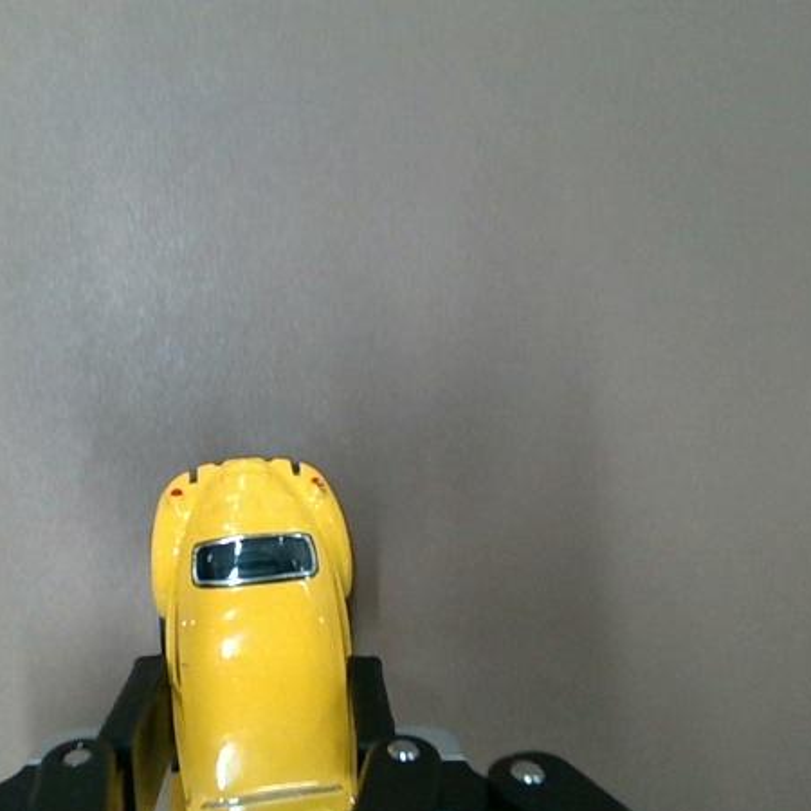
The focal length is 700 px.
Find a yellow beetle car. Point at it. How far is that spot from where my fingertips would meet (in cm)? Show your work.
Where the fingertips would meet: pixel (259, 689), depth ≈ 16.4 cm
Yellow beetle car: pixel (251, 536), depth ≈ 14.9 cm
Forward = object depth − fingertip depth = 14.9 − 16.4 = -1.5 cm
Right of the fingertips ≈ -0.1 cm
Down from the fingertips ≈ -3.8 cm
Straight-line distance = √(forward² + right² + down²) = √((-1.5)² + (-0.1)² + (-3.8)²) = 4.1 cm
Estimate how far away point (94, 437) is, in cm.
17.7
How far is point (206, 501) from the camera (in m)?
0.15
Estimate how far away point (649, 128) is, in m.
0.19
